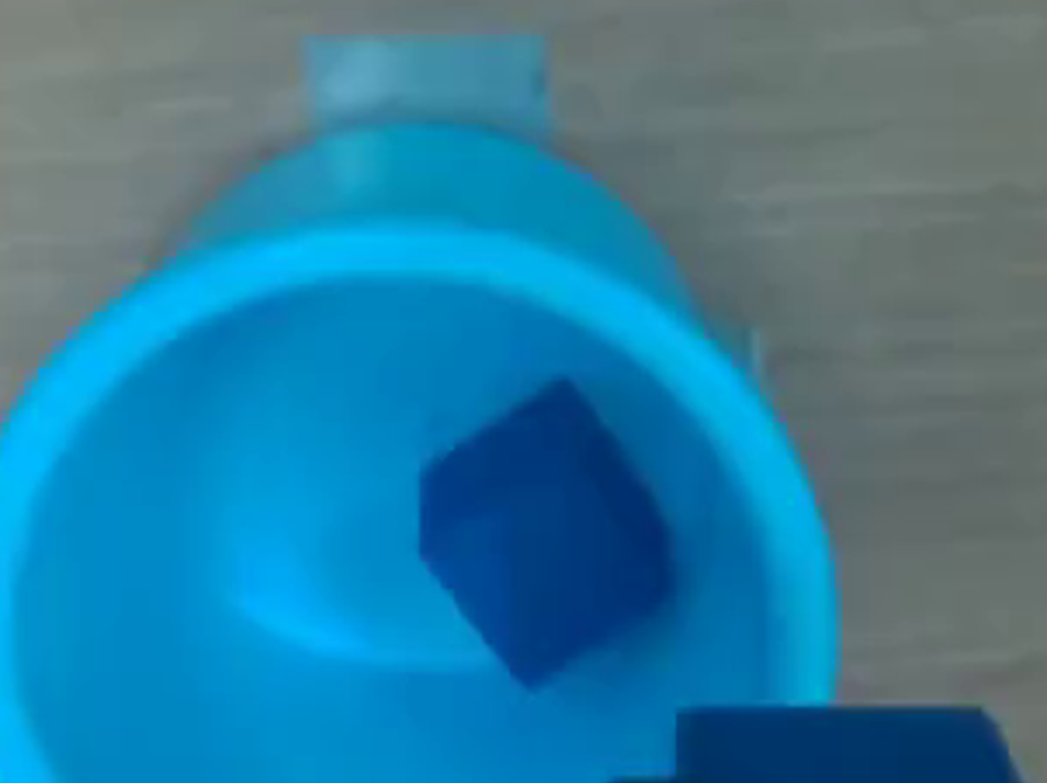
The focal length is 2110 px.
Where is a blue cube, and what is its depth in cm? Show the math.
Position in the image: (542, 535)
Endpoints: (475, 433), (609, 639)
Span in the image = √((609 − 475)² + (639 − 433)²) = 246 px
True span ≈ 3.5 cm
Distance = focal length × true span ÷ span in the image = 2110 × 3.5 ÷ 246 = 30.0 cm
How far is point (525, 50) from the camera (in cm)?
29.4
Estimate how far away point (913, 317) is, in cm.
30.4
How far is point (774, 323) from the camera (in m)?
0.30
